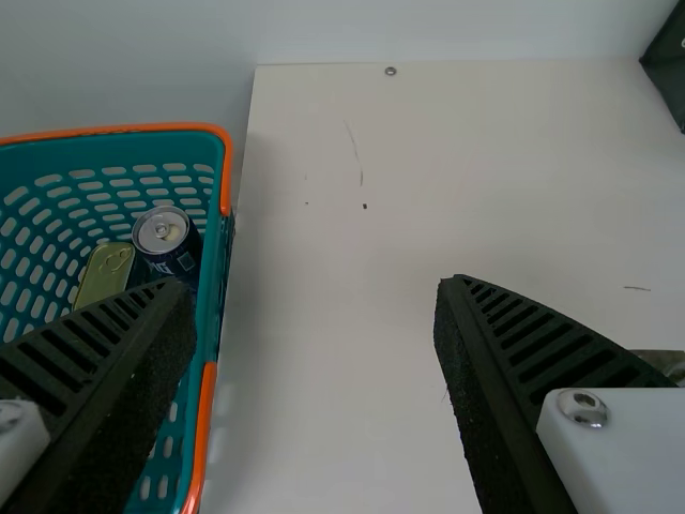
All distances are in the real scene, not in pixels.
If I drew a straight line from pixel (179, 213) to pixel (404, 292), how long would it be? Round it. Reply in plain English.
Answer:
Approximately 23 cm.
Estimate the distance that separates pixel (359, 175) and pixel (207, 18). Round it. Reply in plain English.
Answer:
I'd say 26 cm.
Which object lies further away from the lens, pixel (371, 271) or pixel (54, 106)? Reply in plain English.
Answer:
Pixel (54, 106) is further.
